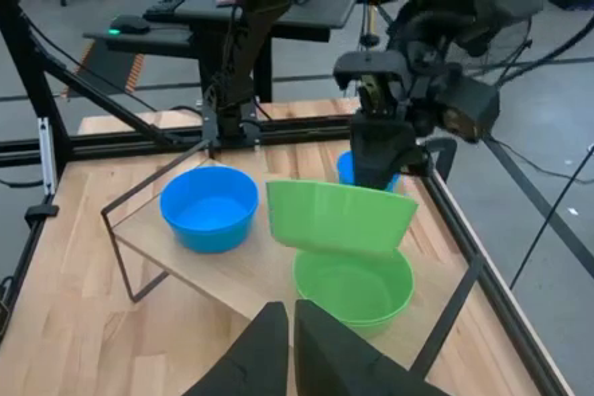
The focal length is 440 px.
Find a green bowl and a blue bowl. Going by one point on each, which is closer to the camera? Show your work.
Green bowl: at (358, 287), depth ≈ 46.5 cm
Blue bowl: at (209, 196), depth ≈ 58.4 cm
Depths: 46.5 < 58.4
Closer to the camera: green bowl
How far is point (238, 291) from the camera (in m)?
0.49
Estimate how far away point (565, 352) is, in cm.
149.7
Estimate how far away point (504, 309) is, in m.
0.61
